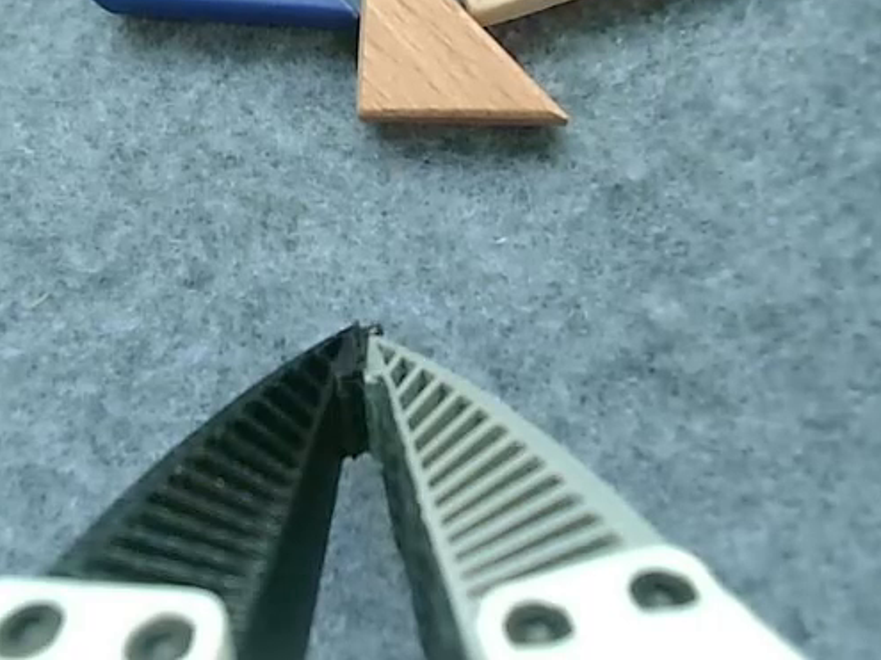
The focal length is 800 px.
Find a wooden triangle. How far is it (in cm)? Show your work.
Pixel: (428, 54)
Edges: (365, 118), (469, 16)
Apparent span = √((469 - 365)² + (118 - 16)²) = 146 px
True span ≈ 2.3 cm
Depth = focal length × true span / apparent span = 800 × 2.3 / 146 = 12.6 cm
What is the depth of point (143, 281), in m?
0.143
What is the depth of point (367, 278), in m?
0.137
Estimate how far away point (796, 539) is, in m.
0.125
